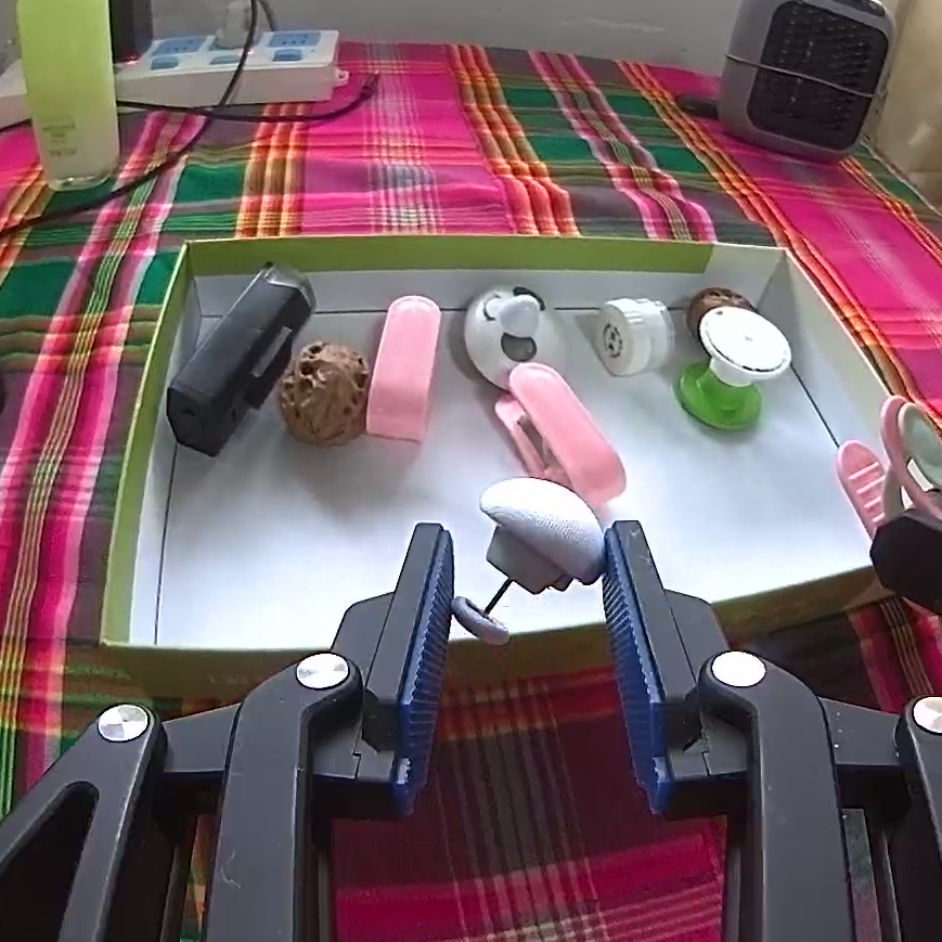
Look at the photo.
**Which way in the image should the green-and-white spool be dragged so it ends up nearer the green bottle located at <66, 60>, right or left?
A) right
B) left**
B

**After a quarter turn to the left, which edge would the brown walnut be closer to, the bottom or top?
A) top
B) bottom**
B

**A person faces the camera. To push the brown walnut toward the white jar, which way should they slide it, their left or right?
A) right
B) left**
B

**From the camera's view, can you rule out the power strip being to the left of the green-and-white spool?
A) yes
B) no**
B

**If the power strip were moved to exactly where the brown walnut is, would it look smaller in the photo?
A) no
B) yes**
A

**First claim: the power strip is nearer the camera than the brown walnut. Second claim: the brown walnut is nearer the camera than the power strip. Which is true, the second claim or the first claim?
A) the first claim
B) the second claim**
B

